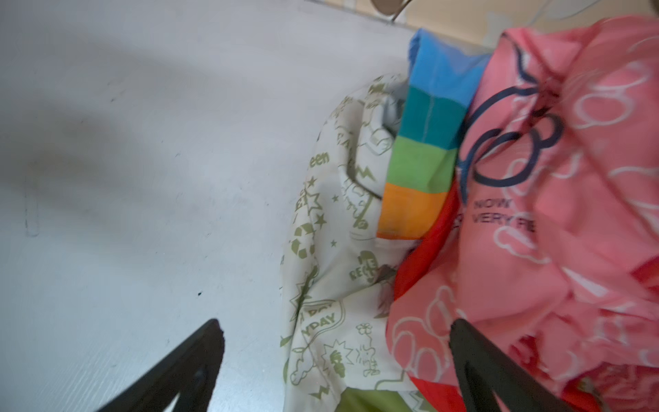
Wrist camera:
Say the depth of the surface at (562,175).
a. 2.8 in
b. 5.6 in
b. 5.6 in

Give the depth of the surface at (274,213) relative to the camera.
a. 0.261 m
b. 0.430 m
a. 0.261 m

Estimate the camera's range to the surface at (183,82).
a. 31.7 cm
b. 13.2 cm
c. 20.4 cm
a. 31.7 cm

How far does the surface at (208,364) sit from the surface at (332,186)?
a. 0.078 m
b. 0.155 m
b. 0.155 m

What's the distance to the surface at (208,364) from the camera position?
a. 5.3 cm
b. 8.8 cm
b. 8.8 cm

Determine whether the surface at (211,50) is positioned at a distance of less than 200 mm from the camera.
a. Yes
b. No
b. No

